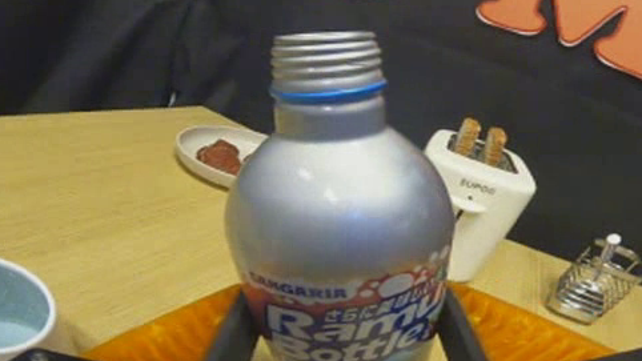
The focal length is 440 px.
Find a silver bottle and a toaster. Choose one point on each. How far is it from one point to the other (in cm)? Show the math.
Silver bottle: at (338, 257), depth ~ 9.7 cm
Toaster: at (481, 196), depth ~ 42.9 cm
Offset in the image plane ~ 15.2 cm
Depth offset = 42.9 - 9.7 = 33.2 cm
Distance = sqrt(offset in the image plane**2 + depth offset**2) = sqrt(15.2**2 + 33.2**2) = 36.5 cm
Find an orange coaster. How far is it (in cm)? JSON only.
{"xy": [526, 336], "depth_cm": 10.2}
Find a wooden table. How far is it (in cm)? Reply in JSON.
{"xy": [32, 201], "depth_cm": 33.5}
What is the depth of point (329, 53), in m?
0.10
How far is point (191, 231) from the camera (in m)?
0.41
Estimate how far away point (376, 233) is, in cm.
9.8
